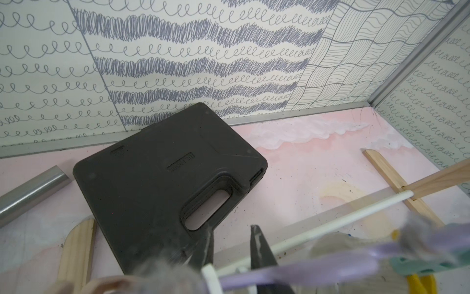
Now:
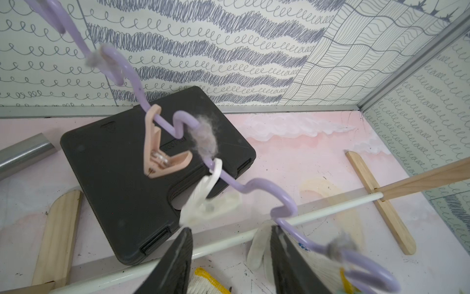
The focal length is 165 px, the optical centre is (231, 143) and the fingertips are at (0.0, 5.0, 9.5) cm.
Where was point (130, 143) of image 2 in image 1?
[139, 166]
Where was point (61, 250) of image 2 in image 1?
[76, 283]
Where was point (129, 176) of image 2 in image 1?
[139, 200]
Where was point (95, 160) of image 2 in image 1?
[106, 186]
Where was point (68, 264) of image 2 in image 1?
out of view
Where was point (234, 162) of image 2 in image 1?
[245, 174]
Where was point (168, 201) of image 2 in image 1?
[181, 222]
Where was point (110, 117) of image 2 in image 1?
[119, 143]
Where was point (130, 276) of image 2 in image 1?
out of view
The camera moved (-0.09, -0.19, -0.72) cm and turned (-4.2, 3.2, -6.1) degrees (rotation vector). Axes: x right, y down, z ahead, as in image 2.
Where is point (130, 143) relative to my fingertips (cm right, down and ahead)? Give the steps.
In image 1: (139, 166)
Lens distortion: small
Corrected for the turn = (139, 166) rotated by (4.2, -3.2, 6.1) degrees = (126, 144)
Shift in x = 126 - 130 = -4 px, too small to triangulate
Estimated depth ≈ 23.6 cm
Right of the camera = (x - centre x) * depth / focal length = (130 - 231) * 23.6 / 165 = -14.4 cm
Down from the camera = (y - centre y) * depth / focal length = (143 - 143) * 23.6 / 165 = 0.0 cm
From the fingertips = (right, down, depth) - fingertips = (-14.4, 0.0, 23.6) - (0.0, 5.0, 9.5) = (-14.4, -5.0, 14.1) cm
Would the fingertips close on that exact spot? no
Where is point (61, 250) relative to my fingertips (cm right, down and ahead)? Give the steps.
In image 1: (76, 283)
Lens distortion: small
Corrected for the turn = (76, 283) rotated by (4.2, -3.2, 6.1) degrees = (53, 253)
Shift in x = 53 - 61 = -8 px, too small to triangulate
Estimated depth ≈ 19.9 cm
Right of the camera ≈ -20.6 cm
Down from the camera ≈ 12.2 cm
From the fingertips = (right, down, depth) - fingertips = (-20.6, 12.2, 19.9) - (0.0, 5.0, 9.5) = (-20.6, 7.2, 10.4) cm
Would the fingertips close on that exact spot? no
